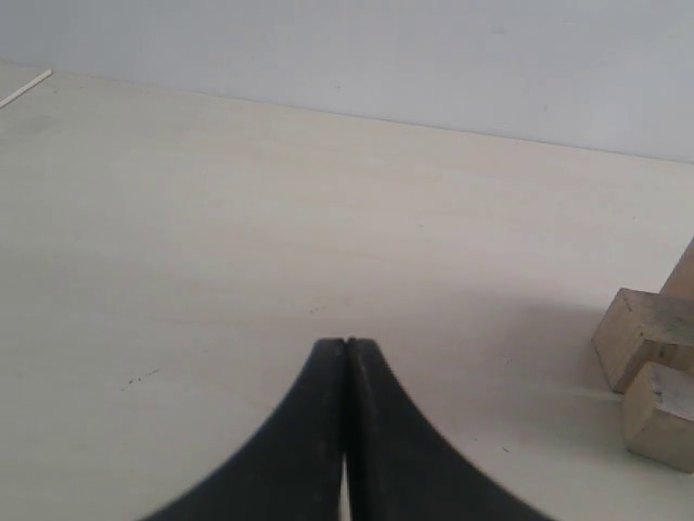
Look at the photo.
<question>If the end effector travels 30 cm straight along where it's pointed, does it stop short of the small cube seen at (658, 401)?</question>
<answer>no</answer>
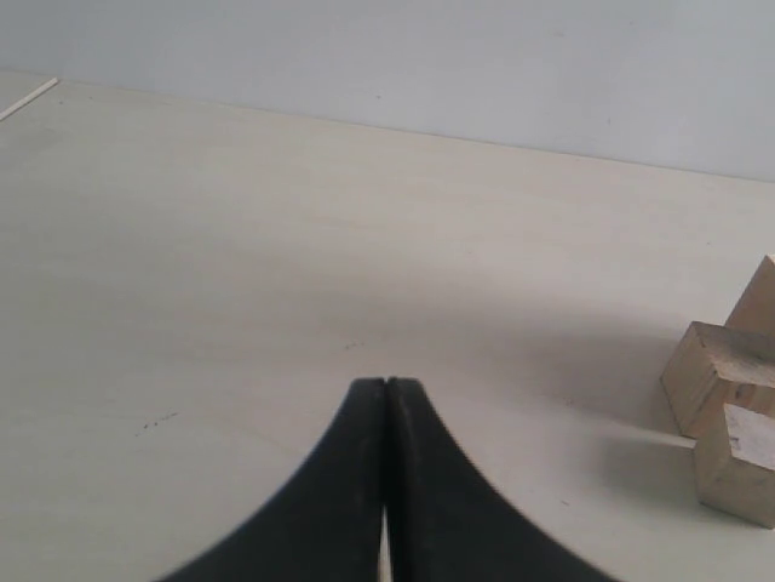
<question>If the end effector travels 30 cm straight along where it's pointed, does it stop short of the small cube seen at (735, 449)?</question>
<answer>no</answer>
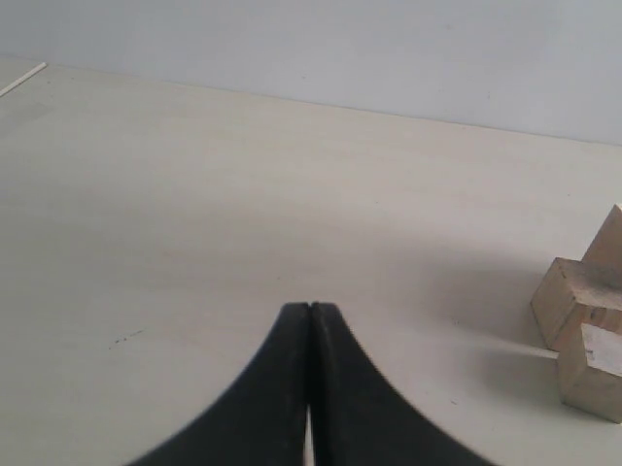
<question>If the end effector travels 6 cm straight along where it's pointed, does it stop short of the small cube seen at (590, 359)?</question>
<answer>yes</answer>
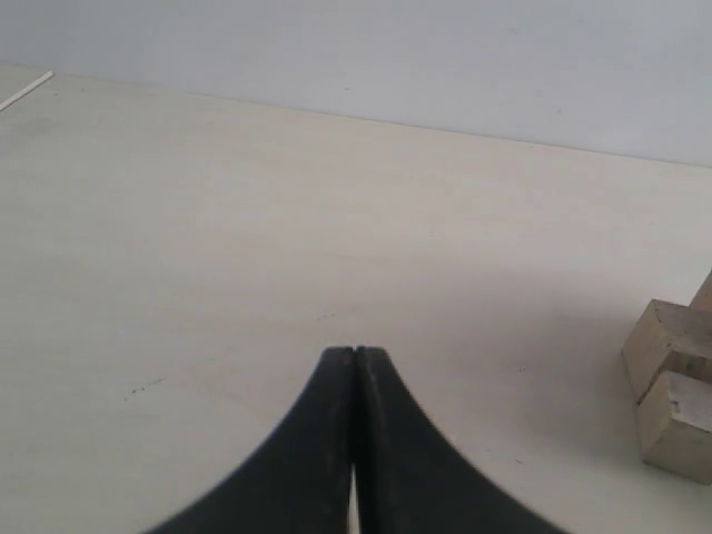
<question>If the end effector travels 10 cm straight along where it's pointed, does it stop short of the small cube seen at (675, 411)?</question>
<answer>yes</answer>
